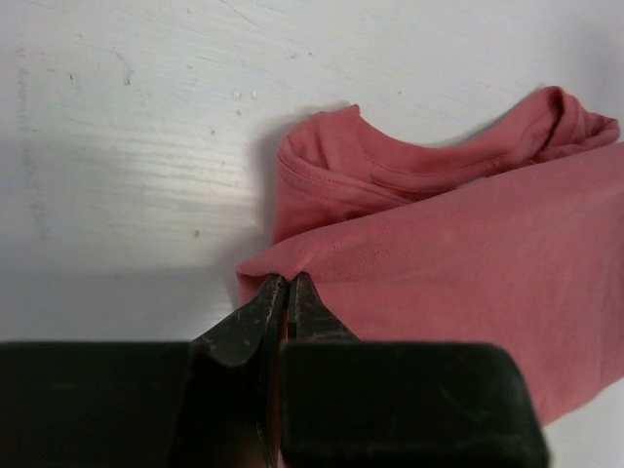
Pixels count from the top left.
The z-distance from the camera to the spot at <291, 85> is 17.1cm.
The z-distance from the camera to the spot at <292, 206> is 16.9cm.
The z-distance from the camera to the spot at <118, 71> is 13.9cm.
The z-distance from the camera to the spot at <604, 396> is 35.3cm.
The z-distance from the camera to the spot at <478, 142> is 22.3cm.
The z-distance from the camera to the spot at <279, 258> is 14.5cm.
